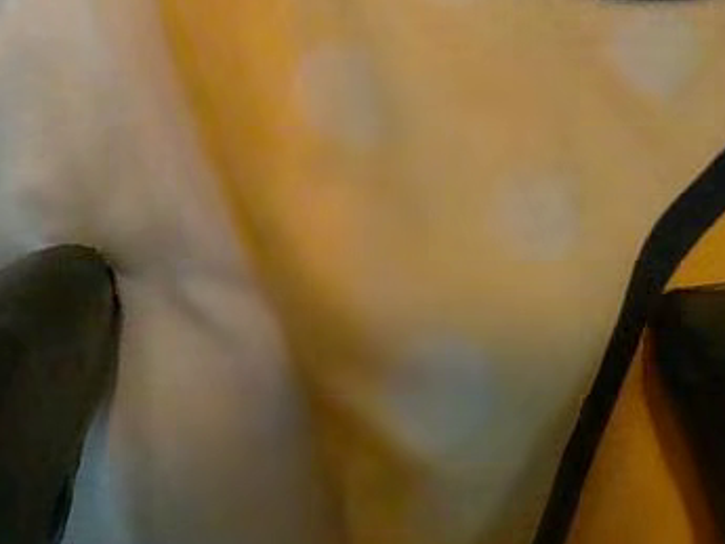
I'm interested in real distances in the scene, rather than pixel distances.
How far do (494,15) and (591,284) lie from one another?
0.03 metres

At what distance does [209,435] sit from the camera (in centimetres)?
9.7

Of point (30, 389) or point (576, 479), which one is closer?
point (30, 389)

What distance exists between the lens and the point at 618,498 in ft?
0.32

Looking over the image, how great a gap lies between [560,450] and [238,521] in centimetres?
3.7

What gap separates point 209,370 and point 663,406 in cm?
5.1

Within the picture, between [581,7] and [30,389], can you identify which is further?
[581,7]

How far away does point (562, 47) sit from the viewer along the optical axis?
98 mm

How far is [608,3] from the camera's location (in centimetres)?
10.0

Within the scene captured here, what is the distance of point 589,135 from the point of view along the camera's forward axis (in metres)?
0.10

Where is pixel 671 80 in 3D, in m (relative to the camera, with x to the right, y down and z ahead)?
(0.037, -0.023, 0.103)

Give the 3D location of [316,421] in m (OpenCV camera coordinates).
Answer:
(-0.005, 0.016, 0.094)

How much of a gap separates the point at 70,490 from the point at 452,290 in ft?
0.15

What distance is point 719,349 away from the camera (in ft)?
0.28

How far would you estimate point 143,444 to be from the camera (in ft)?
0.32

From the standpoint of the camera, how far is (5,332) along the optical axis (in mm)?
76

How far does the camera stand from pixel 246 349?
0.10m

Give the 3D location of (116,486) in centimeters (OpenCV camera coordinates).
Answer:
(-2.9, 2.5, 9.9)

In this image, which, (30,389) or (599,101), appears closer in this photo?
(30,389)

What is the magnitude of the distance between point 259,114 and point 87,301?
0.03 metres
